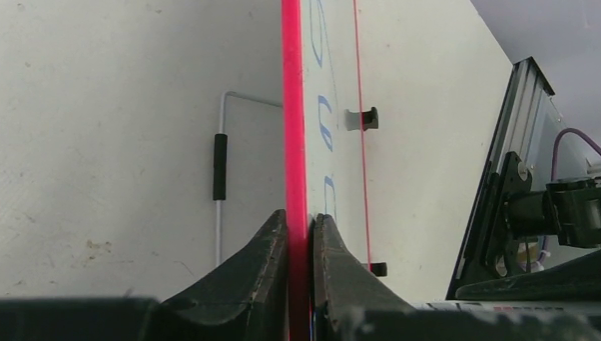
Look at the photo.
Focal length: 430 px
Operator: i need the depth for the point at (204, 81)
1. 58.0 centimeters 2. 94.5 centimeters 3. 35.6 centimeters
Robot: 3
Operator: So how far is the black sleeve @ (220, 167) from the point at (429, 18)?
1. 38.3 centimeters 2. 65.1 centimeters 3. 110.7 centimeters 4. 188.1 centimeters
Robot: 1
Operator: Find the distance between the point at (204, 81) and the point at (291, 263).
1. 26.8 centimeters 2. 38.2 centimeters 3. 54.5 centimeters
Robot: 1
Operator: Who's closer to the camera, the point at (429, 18) or the black sleeve @ (220, 167)?
1. the black sleeve @ (220, 167) 2. the point at (429, 18)
Robot: 1
